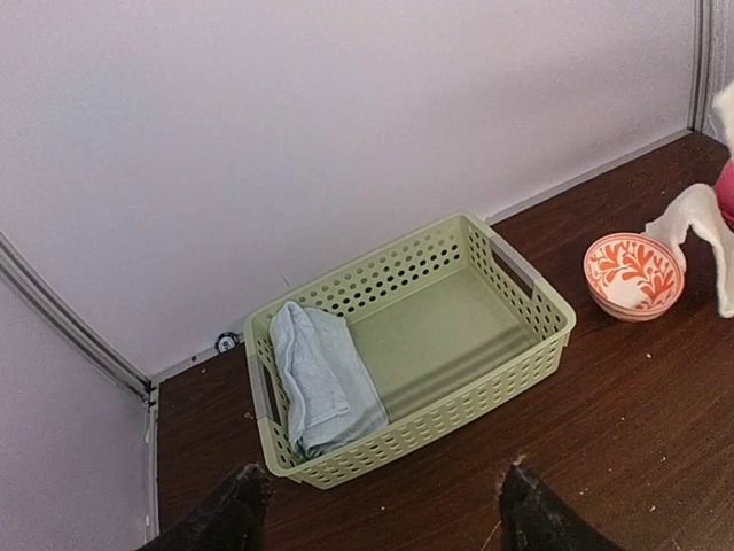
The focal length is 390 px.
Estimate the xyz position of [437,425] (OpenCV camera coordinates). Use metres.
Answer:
(0.054, 0.122, 0.326)

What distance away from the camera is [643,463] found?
0.265 meters

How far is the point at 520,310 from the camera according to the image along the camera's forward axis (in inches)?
15.70

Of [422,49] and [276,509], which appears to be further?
[422,49]

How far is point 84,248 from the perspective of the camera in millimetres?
397

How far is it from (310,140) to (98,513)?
20.70 inches

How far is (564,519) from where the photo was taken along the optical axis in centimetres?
6.2

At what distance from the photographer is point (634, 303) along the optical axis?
1.193 feet

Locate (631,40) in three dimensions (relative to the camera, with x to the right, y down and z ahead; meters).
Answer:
(0.411, -0.397, 0.442)

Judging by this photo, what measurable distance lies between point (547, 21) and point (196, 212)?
1.714 feet

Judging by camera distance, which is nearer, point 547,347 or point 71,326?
point 547,347

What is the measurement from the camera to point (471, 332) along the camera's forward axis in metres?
0.422

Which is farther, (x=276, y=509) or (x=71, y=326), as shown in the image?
(x=71, y=326)

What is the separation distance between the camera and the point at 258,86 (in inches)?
14.44

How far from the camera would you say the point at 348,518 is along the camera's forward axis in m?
0.320

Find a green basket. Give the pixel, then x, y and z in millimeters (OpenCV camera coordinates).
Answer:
[459,416], at (74, 115, 329)

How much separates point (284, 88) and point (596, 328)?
0.430m

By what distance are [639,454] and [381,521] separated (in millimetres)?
245
